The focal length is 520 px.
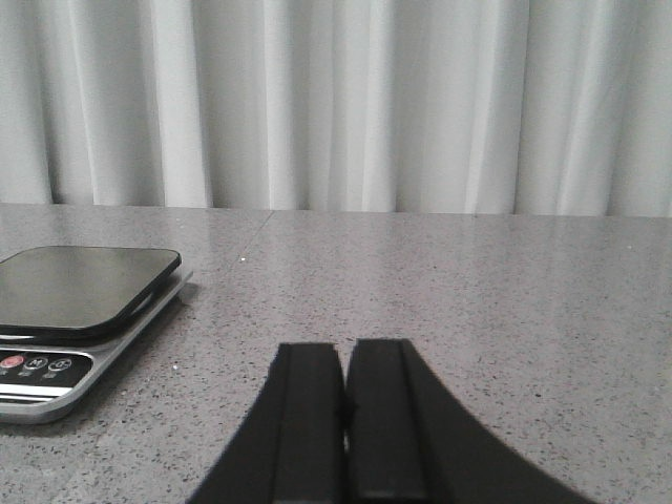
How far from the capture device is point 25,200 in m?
0.751

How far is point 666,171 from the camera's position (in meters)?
0.687

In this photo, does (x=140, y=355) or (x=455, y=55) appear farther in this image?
(x=455, y=55)

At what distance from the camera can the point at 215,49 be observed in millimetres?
692

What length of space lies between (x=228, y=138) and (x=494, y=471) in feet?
2.314

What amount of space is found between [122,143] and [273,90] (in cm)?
23.0

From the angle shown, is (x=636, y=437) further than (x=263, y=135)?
No

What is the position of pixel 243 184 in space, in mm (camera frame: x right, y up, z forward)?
(-130, 81, 748)

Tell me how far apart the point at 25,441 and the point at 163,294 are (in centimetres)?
14.0

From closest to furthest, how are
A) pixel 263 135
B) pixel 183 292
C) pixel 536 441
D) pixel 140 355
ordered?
pixel 536 441 → pixel 140 355 → pixel 183 292 → pixel 263 135

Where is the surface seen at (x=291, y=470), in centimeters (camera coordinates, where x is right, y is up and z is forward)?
(-0.5, -3.0, 6.8)

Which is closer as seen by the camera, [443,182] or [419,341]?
[419,341]

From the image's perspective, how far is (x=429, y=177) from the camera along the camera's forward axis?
0.720 m

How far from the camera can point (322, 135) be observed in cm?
71.2

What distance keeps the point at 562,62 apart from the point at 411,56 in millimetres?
187

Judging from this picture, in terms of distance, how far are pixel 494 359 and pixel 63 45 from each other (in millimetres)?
675

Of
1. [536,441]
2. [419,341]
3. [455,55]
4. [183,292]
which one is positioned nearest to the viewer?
[536,441]

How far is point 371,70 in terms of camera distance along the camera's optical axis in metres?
0.664

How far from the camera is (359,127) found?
70.0 cm

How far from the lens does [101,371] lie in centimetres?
29.5

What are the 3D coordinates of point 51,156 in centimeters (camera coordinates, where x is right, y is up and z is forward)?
(-40.3, 11.9, 74.8)

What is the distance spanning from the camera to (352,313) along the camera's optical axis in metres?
0.412

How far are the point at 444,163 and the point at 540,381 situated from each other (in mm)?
433
